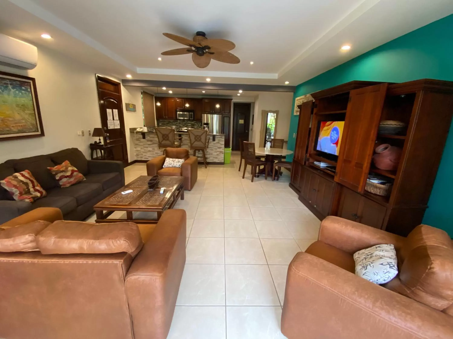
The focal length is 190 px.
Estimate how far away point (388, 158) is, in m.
1.880
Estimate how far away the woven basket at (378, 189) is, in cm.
195.2
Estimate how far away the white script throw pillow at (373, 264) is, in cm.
113.5
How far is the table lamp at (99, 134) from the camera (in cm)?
378.7
